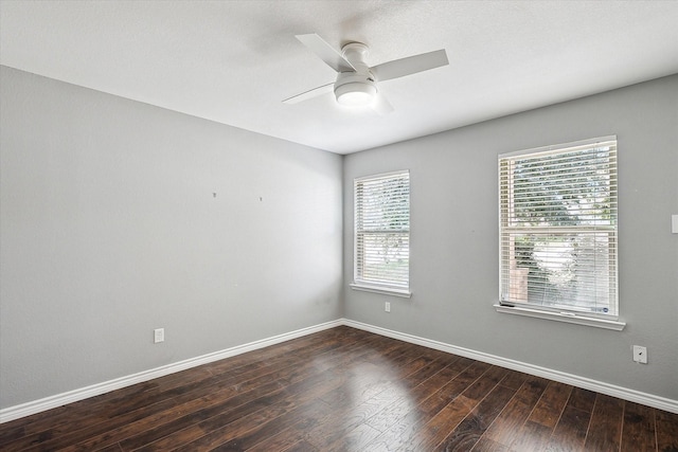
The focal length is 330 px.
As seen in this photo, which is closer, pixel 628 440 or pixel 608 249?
pixel 628 440

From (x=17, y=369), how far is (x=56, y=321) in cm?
37

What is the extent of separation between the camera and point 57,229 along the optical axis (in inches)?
101

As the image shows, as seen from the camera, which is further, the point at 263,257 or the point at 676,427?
the point at 263,257

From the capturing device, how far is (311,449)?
2.03 m

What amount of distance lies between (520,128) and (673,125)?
105 cm

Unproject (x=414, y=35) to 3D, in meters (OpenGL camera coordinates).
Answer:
(0.45, 1.15, -2.00)

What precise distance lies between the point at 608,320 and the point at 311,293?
121 inches

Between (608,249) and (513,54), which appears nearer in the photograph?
(513,54)

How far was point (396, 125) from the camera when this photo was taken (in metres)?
3.57

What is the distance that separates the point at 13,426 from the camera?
7.47 feet

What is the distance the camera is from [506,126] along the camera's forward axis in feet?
10.8

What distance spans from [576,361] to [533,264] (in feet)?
2.86

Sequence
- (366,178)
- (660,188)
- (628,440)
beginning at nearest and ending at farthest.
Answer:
(628,440)
(660,188)
(366,178)

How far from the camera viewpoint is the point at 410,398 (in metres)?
2.65

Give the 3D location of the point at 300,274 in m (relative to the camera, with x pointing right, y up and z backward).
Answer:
(-0.50, -0.63, -4.29)

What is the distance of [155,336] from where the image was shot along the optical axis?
9.98 ft

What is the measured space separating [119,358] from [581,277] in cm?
401

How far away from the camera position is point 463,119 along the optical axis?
3.38 m

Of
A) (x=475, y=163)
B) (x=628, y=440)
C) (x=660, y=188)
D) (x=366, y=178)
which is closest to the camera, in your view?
(x=628, y=440)

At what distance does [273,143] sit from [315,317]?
2.30 meters

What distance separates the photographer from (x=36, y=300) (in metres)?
2.48

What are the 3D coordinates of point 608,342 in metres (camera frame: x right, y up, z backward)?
(2.18, -0.94, -2.69)
